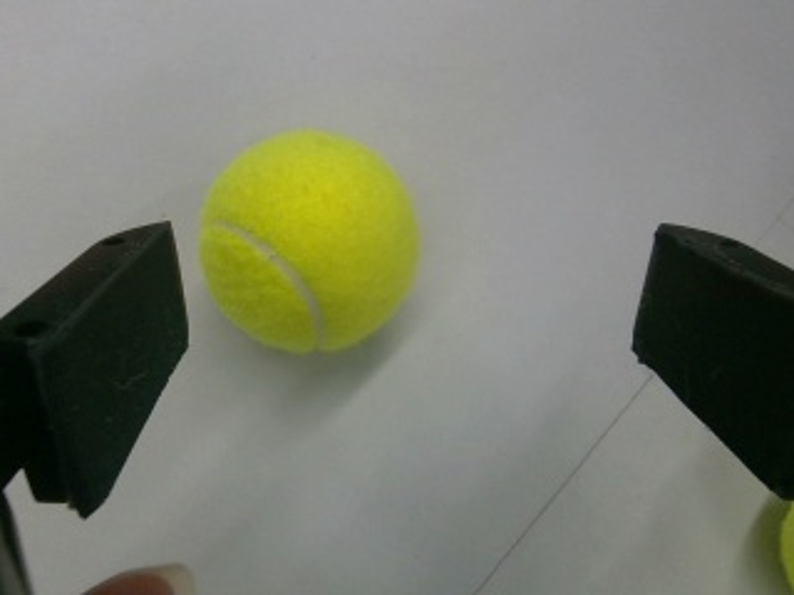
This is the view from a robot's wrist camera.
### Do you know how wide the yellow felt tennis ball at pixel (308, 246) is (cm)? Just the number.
6.0

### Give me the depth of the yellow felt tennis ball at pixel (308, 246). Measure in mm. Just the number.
136

